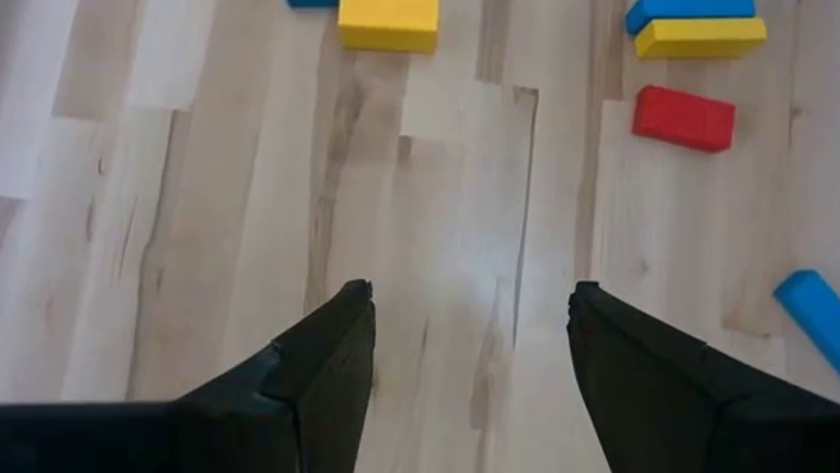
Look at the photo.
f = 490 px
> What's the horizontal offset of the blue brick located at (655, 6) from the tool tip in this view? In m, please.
Just about 0.135 m right.
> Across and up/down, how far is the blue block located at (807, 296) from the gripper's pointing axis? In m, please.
It's 0.226 m right and 0.095 m down.
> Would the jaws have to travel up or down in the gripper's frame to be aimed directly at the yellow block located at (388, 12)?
Go up.
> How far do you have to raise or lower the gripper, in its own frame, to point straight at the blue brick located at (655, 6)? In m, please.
Go 0.075 m up.
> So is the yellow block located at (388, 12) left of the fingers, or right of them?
I'm going with left.
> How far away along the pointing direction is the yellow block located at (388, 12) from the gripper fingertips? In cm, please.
Around 22.6 cm to go.
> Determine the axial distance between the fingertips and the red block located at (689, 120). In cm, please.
Approximately 22.2 cm.
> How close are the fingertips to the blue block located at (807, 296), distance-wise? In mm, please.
I'd put it at 300 mm.
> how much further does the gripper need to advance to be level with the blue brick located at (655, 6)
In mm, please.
Estimated 245 mm.
